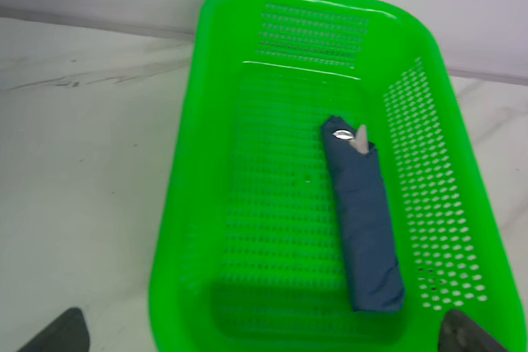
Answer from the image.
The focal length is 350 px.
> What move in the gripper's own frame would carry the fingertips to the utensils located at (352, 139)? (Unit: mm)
right by 100, down by 100 and forward by 291
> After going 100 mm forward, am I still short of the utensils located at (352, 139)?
Yes.
